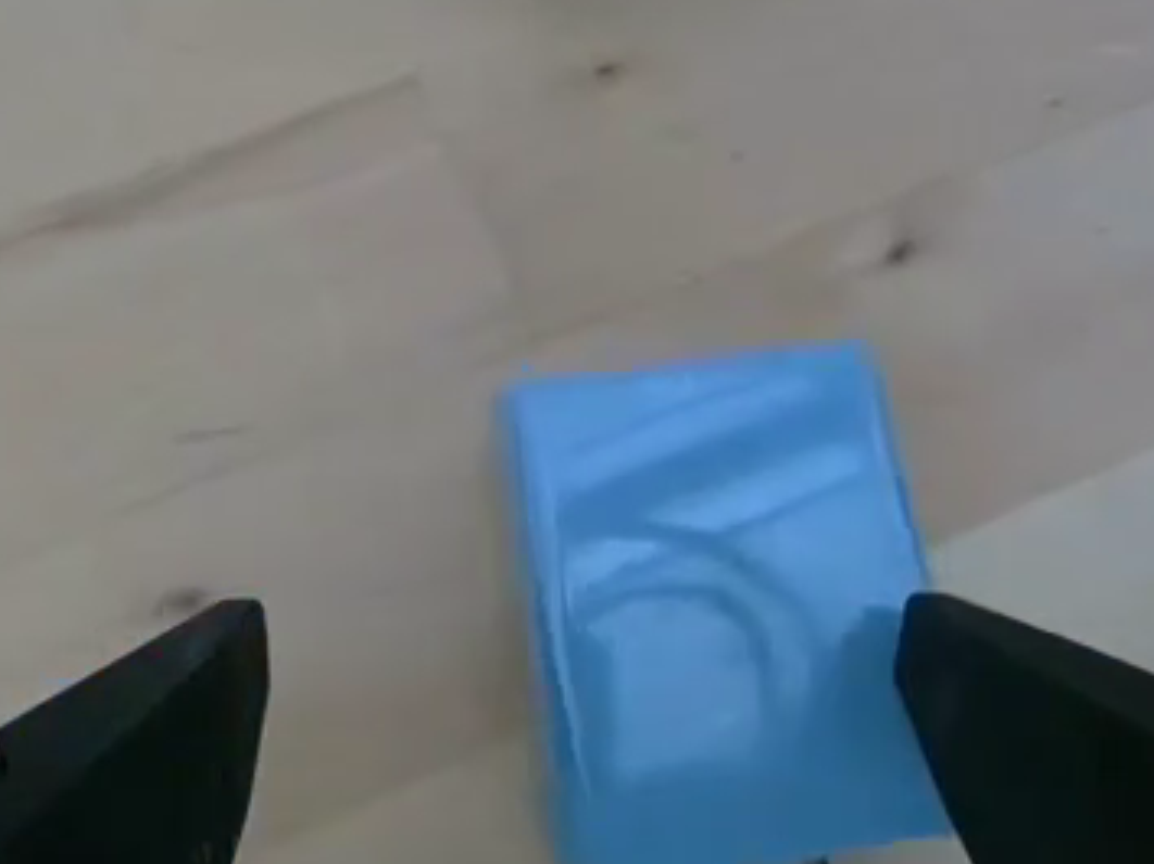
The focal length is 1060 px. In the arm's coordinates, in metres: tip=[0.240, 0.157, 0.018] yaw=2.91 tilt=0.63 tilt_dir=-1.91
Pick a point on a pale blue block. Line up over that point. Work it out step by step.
Pale blue block: pixel (728, 608)
Where the gripper would land: (576, 636)
Error right in the image ≈ 0.017 m
Error up in the image ≈ 0.003 m
Image right, in the arm's axes = (cos(yaw), sin(yaw)) = (cos(2.91), sin(2.91)) = (-0.973, 0.230)
Image up, in the arm's axes = (-sin(yaw), cos(yaw)) = (-0.230, -0.973)
Move = error right * image right + error up * image up = 0.017 * (-0.973, 0.230) + 0.003 * (-0.230, -0.973) = (-0.017, 0.001) m
New position = tip + move = (0.240, 0.157) + (-0.017, 0.001) = (0.223, 0.158) m
Length of the move = sqrt((-0.017)^2 + 0.001^2) = 0.017 m
Lined up before the move (within 0.02 m)? 0.017 < 0.02, so yes
